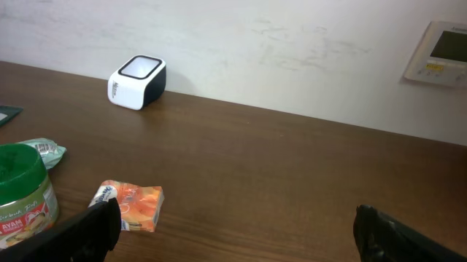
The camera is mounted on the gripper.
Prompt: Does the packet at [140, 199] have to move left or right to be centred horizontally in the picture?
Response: right

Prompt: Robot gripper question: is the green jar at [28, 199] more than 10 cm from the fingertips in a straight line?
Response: Yep.

